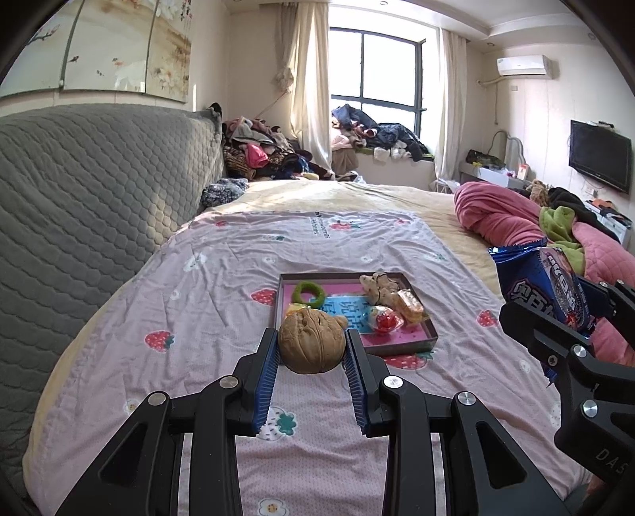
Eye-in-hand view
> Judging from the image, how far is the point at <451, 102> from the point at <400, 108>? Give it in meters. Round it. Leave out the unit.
0.93
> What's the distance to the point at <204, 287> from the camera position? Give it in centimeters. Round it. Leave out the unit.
56
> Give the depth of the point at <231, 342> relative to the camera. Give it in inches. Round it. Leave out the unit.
17
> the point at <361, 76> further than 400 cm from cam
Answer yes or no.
No.
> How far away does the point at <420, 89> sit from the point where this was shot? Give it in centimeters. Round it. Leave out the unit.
266
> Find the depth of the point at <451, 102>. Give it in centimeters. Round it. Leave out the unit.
210
